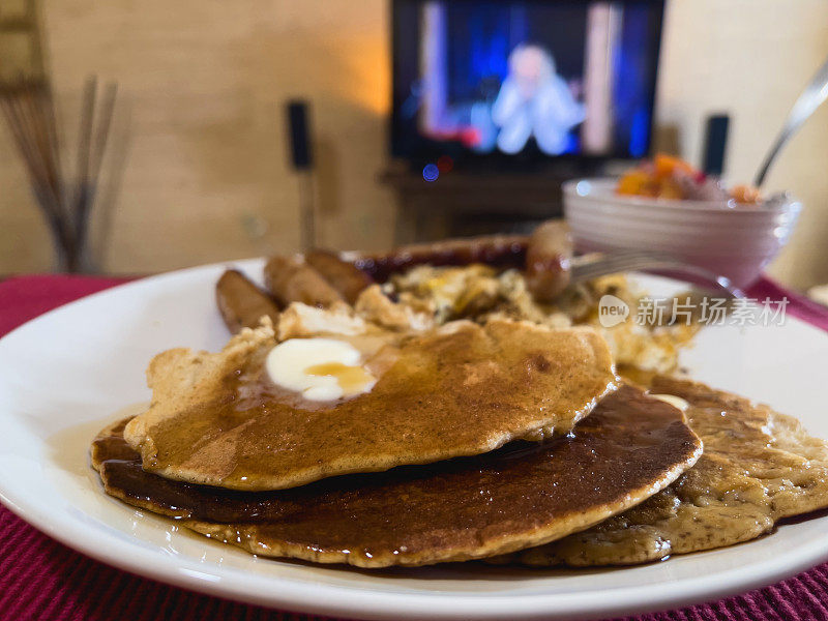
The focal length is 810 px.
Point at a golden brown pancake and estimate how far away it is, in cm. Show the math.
Location: (432, 494)
Edge pixels: (113, 494), (697, 456)
Size in pixels = √((697 − 113)² + (494 − 456)²) = 585 px
True size ≈ 15.0 cm
Depth = focal length × true size / size in pixels = 810 × 15.0 / 585 = 20.8 cm
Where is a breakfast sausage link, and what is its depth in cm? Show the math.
Location: (446, 254)
Edge pixels: (355, 264), (525, 245)
Size in pixels = √((525 − 355)² + (264 − 245)²) = 171 px
True size ≈ 7.9 cm
Depth = focal length × true size / size in pixels = 810 × 7.9 / 171 = 37.4 cm
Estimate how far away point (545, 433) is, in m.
0.220
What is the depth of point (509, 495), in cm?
20.6
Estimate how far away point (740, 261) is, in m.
0.378
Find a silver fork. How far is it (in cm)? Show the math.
Location: (644, 263)
Edge pixels: (571, 261), (741, 290)
Size in pixels = √((741 − 571)² + (290 − 261)²) = 172 px
True size ≈ 7.3 cm
Depth = focal length × true size / size in pixels = 810 × 7.3 / 172 = 34.4 cm
